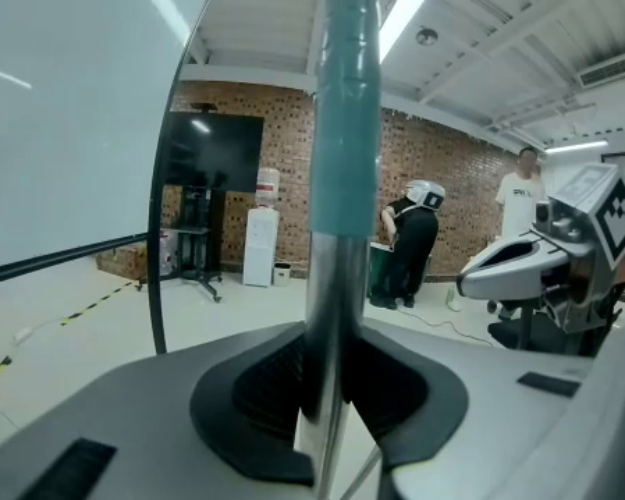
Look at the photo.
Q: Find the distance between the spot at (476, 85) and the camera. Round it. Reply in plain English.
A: The spot at (476, 85) is at a depth of 1.8 m.
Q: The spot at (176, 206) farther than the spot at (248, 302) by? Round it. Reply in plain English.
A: The range offset of the spot at (176, 206) beyond the spot at (248, 302) is 0.4 m.
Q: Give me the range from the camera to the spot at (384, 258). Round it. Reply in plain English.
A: From where the picture was taken, the spot at (384, 258) is about 2.1 m away.
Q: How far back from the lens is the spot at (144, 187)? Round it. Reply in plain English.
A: As far as I can tell, the spot at (144, 187) is 0.4 m from the camera.
